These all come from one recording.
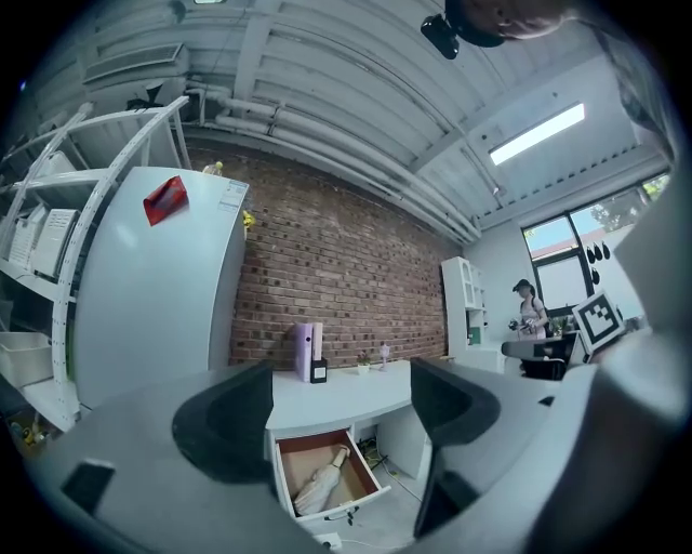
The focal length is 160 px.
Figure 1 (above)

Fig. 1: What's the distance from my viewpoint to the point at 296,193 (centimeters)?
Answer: 135 cm
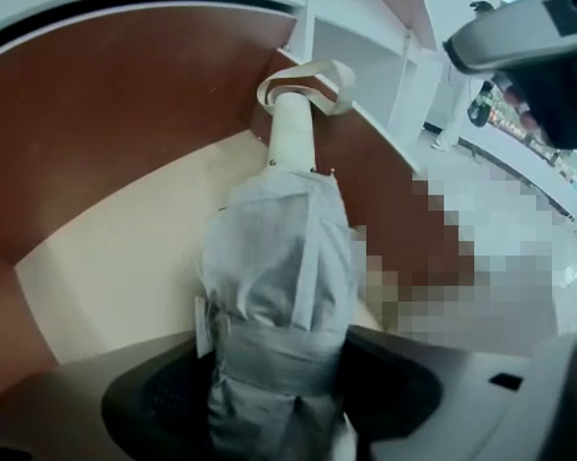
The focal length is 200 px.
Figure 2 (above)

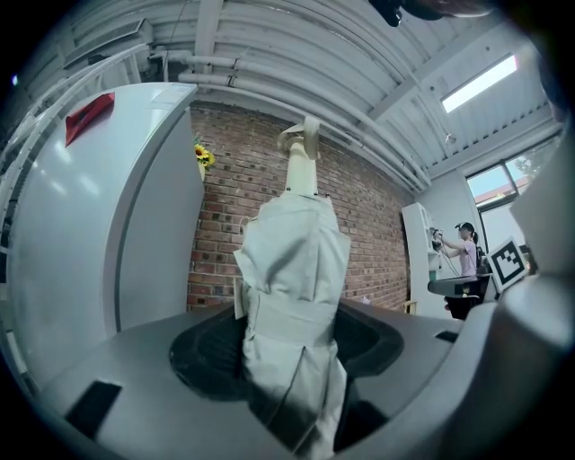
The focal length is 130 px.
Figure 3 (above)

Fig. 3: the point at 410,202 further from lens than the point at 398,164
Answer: Yes
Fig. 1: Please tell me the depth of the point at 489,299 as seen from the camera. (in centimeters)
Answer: 233 cm
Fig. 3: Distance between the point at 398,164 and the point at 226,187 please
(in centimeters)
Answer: 232 cm
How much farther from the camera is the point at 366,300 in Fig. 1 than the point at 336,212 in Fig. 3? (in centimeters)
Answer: 28 cm
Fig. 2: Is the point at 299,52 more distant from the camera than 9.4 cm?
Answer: Yes
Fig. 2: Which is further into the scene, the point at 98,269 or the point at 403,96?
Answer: The point at 403,96
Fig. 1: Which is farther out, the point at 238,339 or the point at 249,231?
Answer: The point at 249,231
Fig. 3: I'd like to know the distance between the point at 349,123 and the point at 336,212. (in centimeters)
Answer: 105 cm
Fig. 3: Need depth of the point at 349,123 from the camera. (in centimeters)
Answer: 119 cm
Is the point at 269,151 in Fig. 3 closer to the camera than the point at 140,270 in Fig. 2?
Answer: No
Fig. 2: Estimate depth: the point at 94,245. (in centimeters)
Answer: 11 cm
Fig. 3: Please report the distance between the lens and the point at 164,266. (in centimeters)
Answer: 31 cm
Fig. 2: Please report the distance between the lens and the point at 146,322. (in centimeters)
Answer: 12 cm
